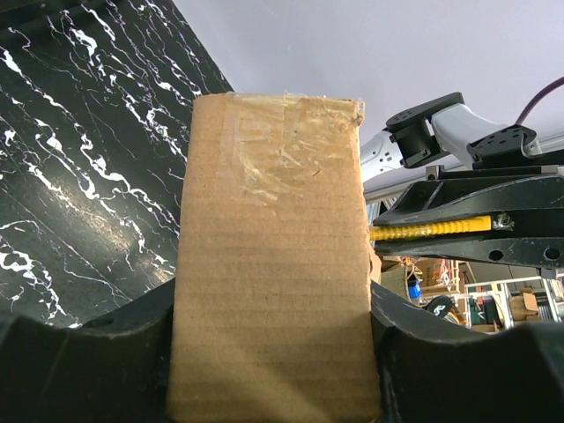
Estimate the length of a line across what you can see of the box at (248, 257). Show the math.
Physical size ≈ 5.0 cm
Opposite edges: (178, 257), (367, 257)
Apparent size = 367 - 178 = 189 px
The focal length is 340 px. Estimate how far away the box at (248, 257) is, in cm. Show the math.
Distance from the camera = focal length * physical size / apparent size = 340 * 5.0 / 189 = 9.0 cm
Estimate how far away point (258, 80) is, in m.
0.834
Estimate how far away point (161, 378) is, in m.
0.079
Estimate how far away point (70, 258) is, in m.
0.432
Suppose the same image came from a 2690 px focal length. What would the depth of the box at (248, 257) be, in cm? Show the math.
Distance from the camera = focal length * physical size / apparent size = 2690 * 5.0 / 189 = 71.2 cm
